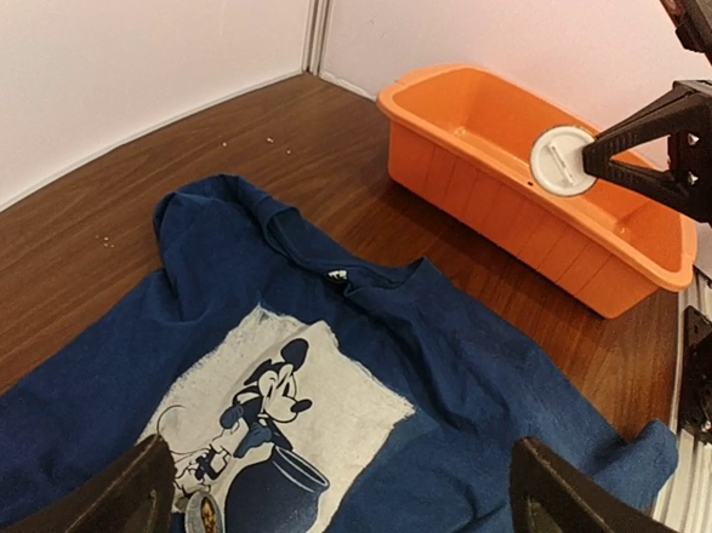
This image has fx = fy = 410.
The arm's lateral step to align the jaws with the T-shirt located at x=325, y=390 is 12 millimeters to the left.
The T-shirt lies ahead of the gripper tips, along the gripper axis, by 155 millimeters.
